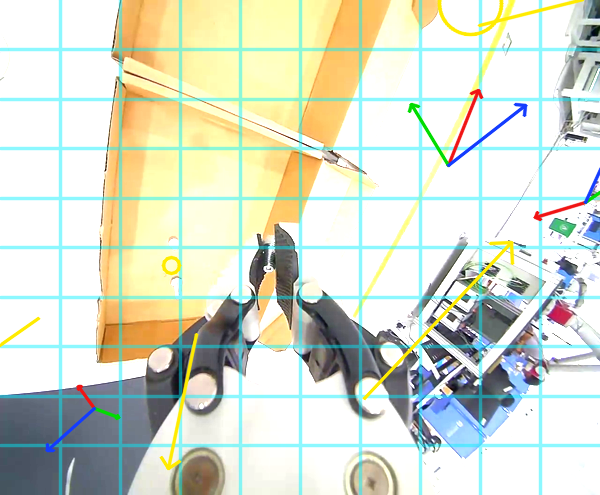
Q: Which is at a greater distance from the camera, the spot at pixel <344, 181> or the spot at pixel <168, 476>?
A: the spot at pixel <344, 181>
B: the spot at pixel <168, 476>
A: A: the spot at pixel <344, 181>
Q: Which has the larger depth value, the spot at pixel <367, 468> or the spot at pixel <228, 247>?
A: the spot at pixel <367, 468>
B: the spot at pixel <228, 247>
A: B: the spot at pixel <228, 247>
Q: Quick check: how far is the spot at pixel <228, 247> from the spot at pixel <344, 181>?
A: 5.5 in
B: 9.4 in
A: B: 9.4 in
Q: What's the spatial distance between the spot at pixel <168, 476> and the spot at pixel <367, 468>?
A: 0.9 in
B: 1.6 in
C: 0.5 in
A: B: 1.6 in
